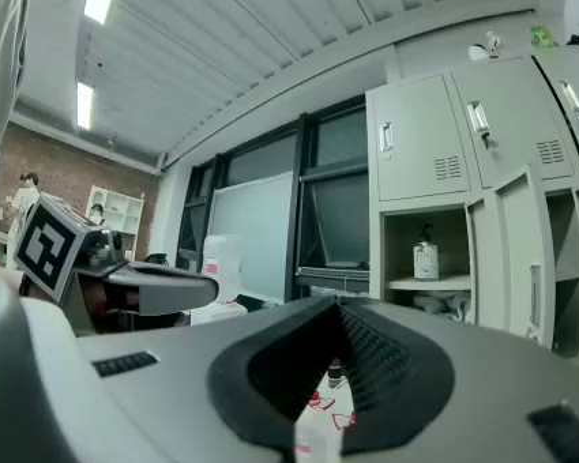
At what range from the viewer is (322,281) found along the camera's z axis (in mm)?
1457

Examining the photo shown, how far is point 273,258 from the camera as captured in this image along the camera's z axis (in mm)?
1858

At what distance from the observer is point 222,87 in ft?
6.097

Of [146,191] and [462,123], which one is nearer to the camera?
[462,123]

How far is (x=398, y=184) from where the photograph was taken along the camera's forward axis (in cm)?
51.2

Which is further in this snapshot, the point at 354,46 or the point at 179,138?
the point at 179,138

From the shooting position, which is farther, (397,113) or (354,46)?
(354,46)

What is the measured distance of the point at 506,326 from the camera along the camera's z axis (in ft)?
0.764

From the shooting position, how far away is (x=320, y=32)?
3.702 feet

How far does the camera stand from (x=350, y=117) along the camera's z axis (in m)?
1.584

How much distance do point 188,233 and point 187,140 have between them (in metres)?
1.412

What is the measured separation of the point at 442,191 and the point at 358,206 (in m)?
1.038

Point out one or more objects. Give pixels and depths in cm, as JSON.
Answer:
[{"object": "bottle", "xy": [427, 255], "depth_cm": 49.6}]

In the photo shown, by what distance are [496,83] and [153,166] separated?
462.5cm

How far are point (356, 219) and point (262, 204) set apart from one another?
0.976m

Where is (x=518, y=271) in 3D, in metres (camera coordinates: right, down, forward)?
(0.365, 0.088, 0.214)

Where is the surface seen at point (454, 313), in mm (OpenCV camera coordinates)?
(501, 288, 515)

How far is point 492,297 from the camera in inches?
11.19
